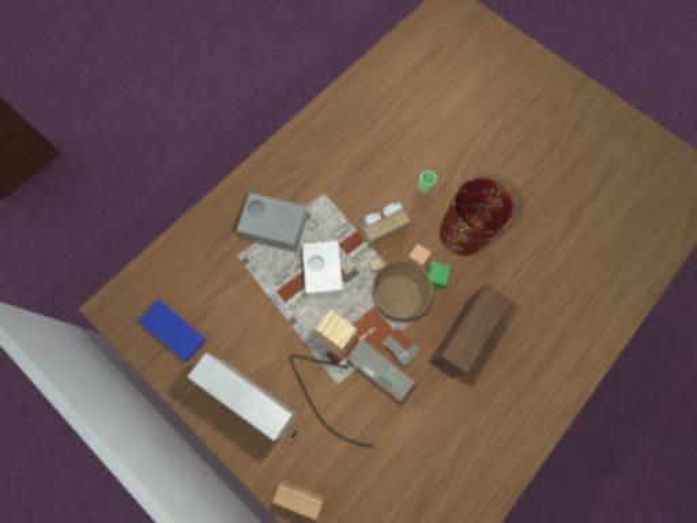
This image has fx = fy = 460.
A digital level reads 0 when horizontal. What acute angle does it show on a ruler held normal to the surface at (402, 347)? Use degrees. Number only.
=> 70
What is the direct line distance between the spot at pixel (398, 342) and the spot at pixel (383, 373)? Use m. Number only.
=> 0.095
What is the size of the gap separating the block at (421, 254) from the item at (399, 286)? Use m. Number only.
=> 0.027
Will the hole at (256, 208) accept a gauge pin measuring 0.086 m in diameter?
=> no
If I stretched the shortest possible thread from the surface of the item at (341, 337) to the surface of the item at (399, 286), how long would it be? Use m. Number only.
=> 0.088
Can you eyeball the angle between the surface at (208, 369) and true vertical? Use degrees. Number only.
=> 90
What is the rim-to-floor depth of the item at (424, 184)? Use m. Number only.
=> 0.048
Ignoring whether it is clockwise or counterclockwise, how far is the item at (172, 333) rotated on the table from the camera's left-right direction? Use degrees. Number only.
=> 38
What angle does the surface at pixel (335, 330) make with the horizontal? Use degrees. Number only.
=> 1
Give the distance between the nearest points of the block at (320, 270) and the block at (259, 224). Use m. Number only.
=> 0.021
